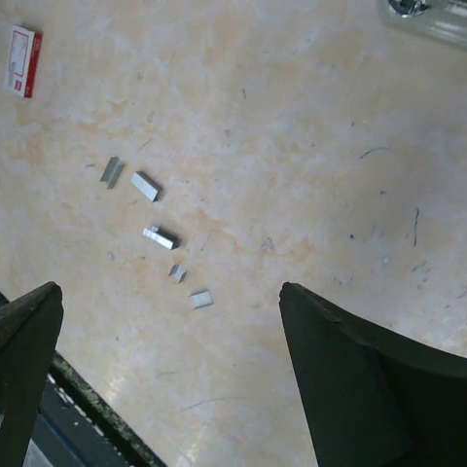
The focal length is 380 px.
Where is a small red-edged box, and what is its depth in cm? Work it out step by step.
Pixel: (24, 48)
Opposite edges: (17, 94), (27, 29)
Span in the image = sqrt((27 - 17)^2 + (94 - 29)^2) = 66 px
Actual span ≈ 6.8 cm
Distance from the camera = focal length * actual span / span in the image = 380 * 6.8 / 66 = 39.2 cm
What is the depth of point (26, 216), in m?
0.467
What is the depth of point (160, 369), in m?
0.382
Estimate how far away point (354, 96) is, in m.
0.249
